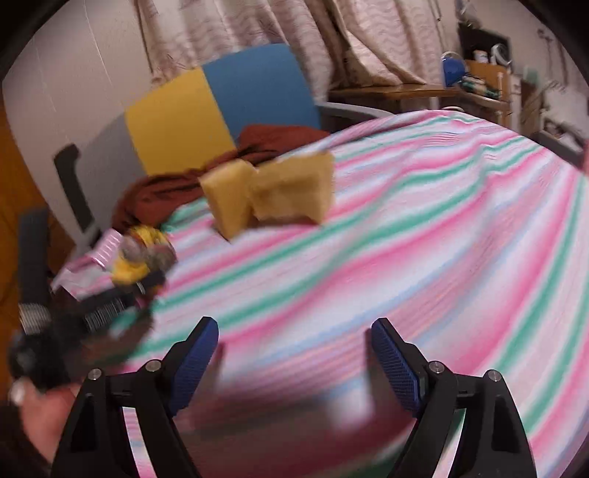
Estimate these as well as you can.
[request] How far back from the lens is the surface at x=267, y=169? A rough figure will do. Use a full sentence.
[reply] The z-distance from the camera to the surface at x=267, y=169 is 21 centimetres.
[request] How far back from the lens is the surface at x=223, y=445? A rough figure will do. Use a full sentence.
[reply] The z-distance from the camera to the surface at x=223, y=445 is 9 centimetres.
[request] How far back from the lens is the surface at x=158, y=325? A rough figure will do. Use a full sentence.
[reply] The z-distance from the camera to the surface at x=158, y=325 is 17 centimetres.
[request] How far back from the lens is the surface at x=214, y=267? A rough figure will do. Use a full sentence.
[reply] The z-distance from the camera to the surface at x=214, y=267 is 21 centimetres.
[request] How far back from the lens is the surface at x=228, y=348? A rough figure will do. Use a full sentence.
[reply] The z-distance from the camera to the surface at x=228, y=348 is 14 centimetres.
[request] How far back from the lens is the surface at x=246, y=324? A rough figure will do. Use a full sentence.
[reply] The z-distance from the camera to the surface at x=246, y=324 is 15 centimetres.
